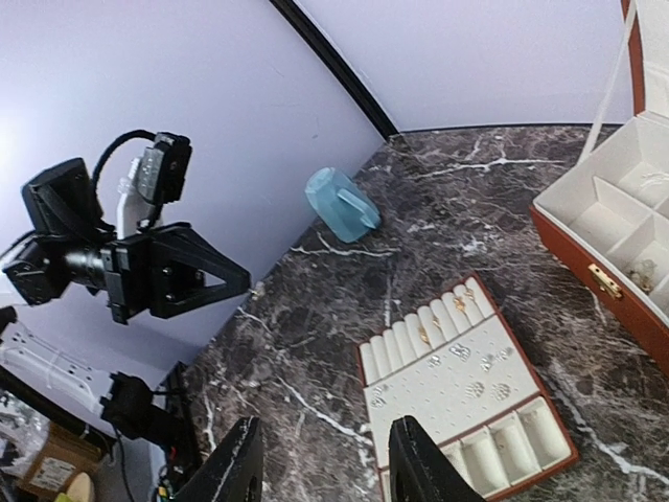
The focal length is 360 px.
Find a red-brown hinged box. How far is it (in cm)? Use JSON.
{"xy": [600, 219], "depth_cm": 29.1}
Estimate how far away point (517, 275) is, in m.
0.333
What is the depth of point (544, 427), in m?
0.207
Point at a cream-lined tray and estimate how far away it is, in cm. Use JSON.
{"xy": [450, 366], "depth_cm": 29.5}
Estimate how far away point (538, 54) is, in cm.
38.4
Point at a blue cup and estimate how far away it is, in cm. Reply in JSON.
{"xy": [342, 206], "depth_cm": 55.0}
